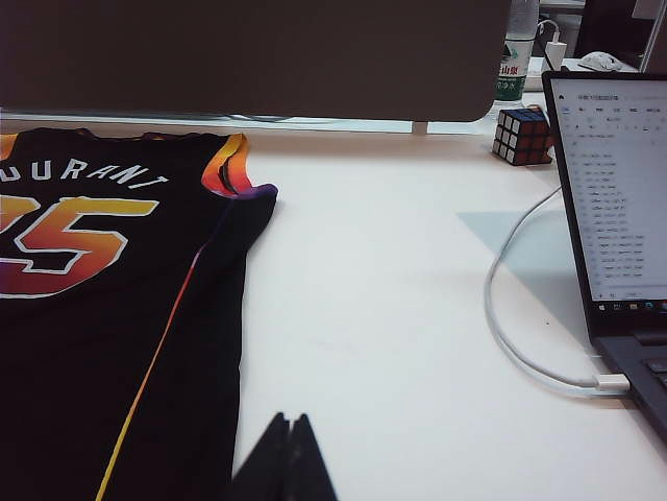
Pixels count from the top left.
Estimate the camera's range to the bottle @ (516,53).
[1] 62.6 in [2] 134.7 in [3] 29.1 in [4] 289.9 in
[3]
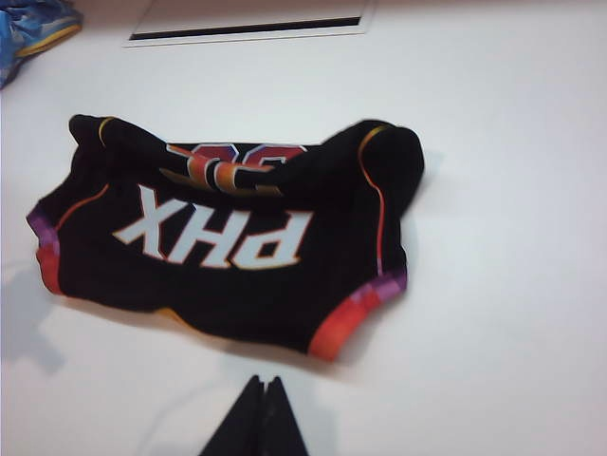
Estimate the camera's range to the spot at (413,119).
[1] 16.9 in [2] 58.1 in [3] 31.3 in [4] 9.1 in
[1]
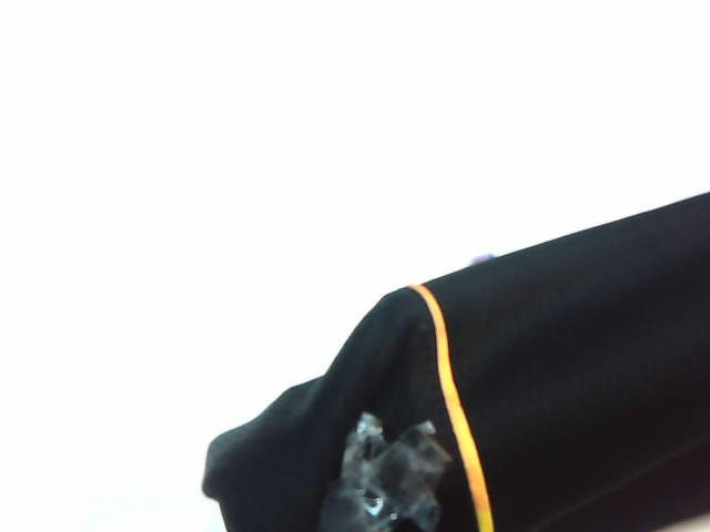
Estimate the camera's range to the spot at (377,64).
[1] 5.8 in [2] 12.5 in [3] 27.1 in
[2]
